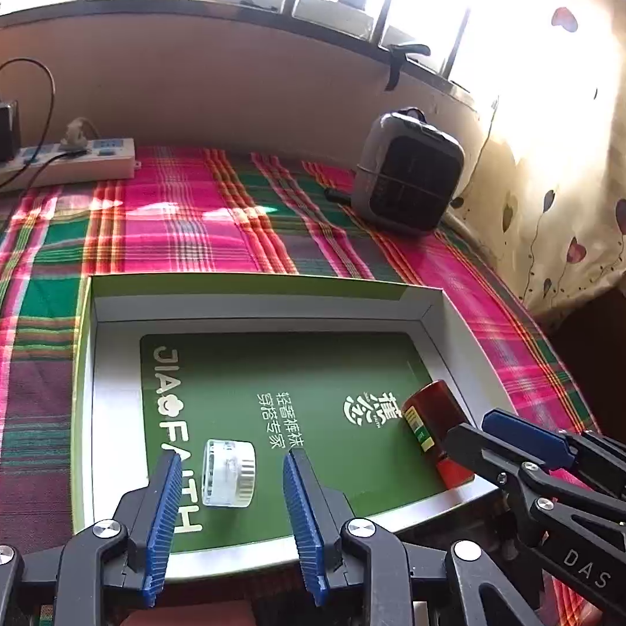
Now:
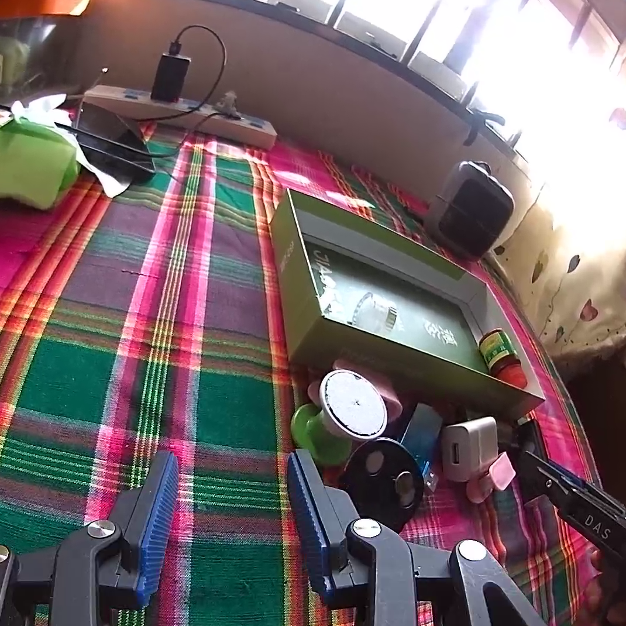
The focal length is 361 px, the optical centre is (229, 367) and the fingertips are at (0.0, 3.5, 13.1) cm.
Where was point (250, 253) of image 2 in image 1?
[56, 399]
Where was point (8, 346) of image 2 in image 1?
out of view
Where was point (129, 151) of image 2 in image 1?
out of view
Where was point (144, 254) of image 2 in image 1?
out of view
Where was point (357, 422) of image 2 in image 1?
out of view
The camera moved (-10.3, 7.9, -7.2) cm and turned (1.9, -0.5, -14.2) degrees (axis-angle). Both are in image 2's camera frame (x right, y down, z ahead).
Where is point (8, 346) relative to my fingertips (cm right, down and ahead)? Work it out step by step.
In image 1: out of view, so can't triangulate
Estimated depth ≈ 14.2 cm
Right of the camera ≈ -10.0 cm
Down from the camera ≈ -0.9 cm
Offset = (right, down, depth) - fingertips = (-10.0, -0.9, 14.2) - (0.0, 3.5, 13.1) = (-10.0, -4.4, 1.1) cm
Is that point where the fingertips would close? no
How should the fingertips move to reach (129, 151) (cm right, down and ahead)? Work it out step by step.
In image 1: out of view, so can't triangulate
Estimated depth ≈ 24.6 cm
Right of the camera ≈ -8.1 cm
Down from the camera ≈ -17.4 cm
Offset = (right, down, depth) - fingertips = (-8.1, -17.4, 24.6) - (0.0, 3.5, 13.1) = (-8.1, -20.9, 11.5) cm
Is that point where the fingertips would close? no
